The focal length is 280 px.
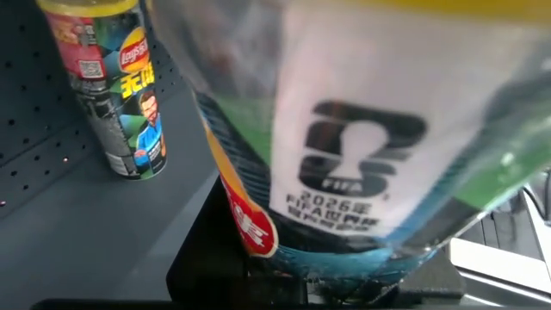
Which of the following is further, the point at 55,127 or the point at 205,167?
the point at 205,167

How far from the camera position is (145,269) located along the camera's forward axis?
0.283m

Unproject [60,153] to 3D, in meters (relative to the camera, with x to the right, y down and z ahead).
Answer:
(-0.250, -0.001, 0.328)

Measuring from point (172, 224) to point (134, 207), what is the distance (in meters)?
0.050

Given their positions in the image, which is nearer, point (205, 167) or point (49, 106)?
point (49, 106)

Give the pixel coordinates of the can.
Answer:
(362, 129)

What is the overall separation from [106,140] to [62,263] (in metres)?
0.126

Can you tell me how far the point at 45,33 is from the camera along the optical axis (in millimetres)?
269

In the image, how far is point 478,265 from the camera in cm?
40.6

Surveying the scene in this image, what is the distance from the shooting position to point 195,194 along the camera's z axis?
361 mm

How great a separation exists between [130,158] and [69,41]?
13.3cm

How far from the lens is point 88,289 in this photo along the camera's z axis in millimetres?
262

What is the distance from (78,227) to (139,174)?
0.271ft

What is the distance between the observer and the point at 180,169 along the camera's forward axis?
38.8 centimetres

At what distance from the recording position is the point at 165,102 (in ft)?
1.598

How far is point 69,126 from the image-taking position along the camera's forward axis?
326 millimetres

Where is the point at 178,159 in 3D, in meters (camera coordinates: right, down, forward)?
(-0.138, 0.006, 0.400)

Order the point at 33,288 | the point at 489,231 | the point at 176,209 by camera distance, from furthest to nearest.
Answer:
the point at 489,231, the point at 176,209, the point at 33,288
